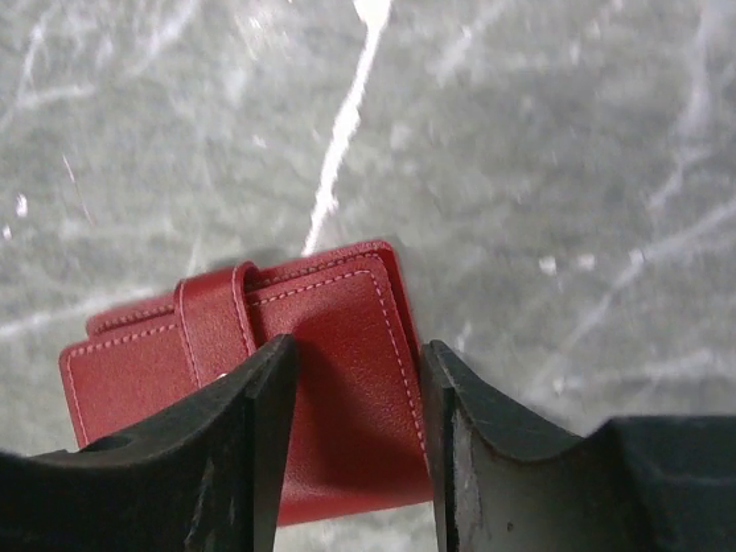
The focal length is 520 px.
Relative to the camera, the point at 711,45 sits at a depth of five inches.
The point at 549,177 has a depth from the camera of six inches.
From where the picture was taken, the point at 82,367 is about six inches away.
